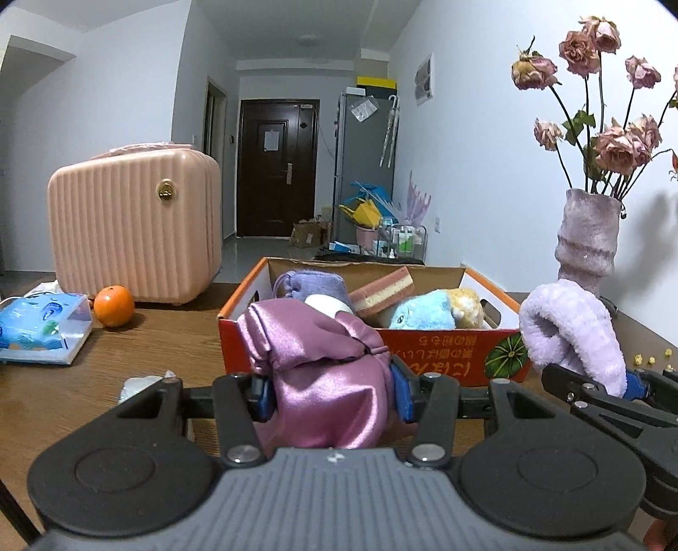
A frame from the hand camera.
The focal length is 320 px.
Query: what depth is point (x=501, y=280) at
Tell me briefly.
Result: The camera is 114.4cm from point (x=501, y=280).
Query: Which object lies further away from the lens, point (x=300, y=145) or point (x=473, y=357)? Tell me briefly.
Result: Point (x=300, y=145) is the more distant one.
Query: How far away from the viewer does point (x=294, y=421) sit? Tell me briefly.
Result: The camera is 10.1cm from point (x=294, y=421).
Query: How much distance separates the camera from point (x=332, y=76)? Tell me briefly.
Result: Somewhere near 393.8cm.
Query: From the camera, how far is point (x=209, y=137)? Tell me briefly.
Result: It's about 332.8cm away.
Query: distance from camera to point (x=461, y=289)? Tell me briefly.
Result: 36.2cm or so.
